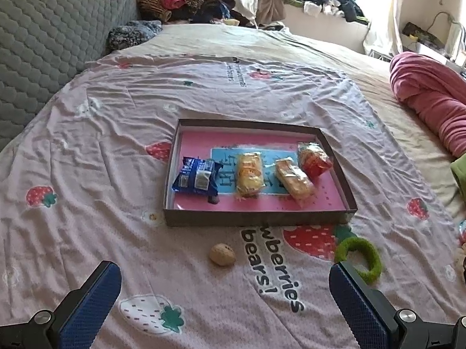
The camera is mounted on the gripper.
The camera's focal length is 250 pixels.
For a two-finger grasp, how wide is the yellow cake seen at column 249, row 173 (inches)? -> Roughly 1.8 in.
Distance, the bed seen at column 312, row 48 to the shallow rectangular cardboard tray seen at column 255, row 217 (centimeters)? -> Roughly 124.0 cm.
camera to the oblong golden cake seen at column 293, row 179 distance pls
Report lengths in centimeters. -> Roughly 40.4 cm.
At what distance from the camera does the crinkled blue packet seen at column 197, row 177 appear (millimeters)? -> Roughly 388 mm.
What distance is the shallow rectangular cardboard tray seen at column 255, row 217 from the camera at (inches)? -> Roughly 14.2 in.
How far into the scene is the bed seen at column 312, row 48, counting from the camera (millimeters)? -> Roughly 1170 mm.
